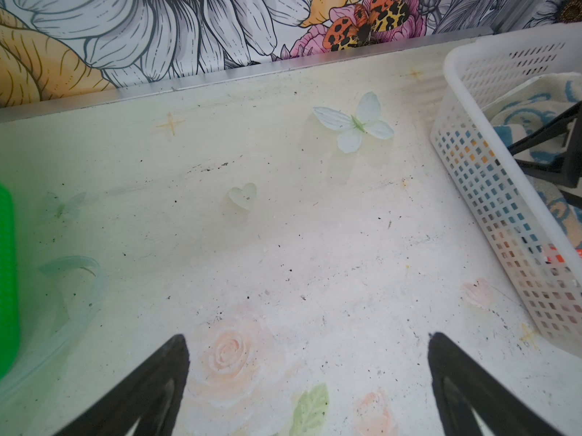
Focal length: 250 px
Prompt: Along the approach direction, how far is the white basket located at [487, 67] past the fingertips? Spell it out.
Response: Twenty-eight centimetres

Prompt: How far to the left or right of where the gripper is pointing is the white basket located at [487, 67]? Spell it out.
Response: Twenty-two centimetres right

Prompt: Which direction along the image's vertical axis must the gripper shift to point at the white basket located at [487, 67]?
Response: Up

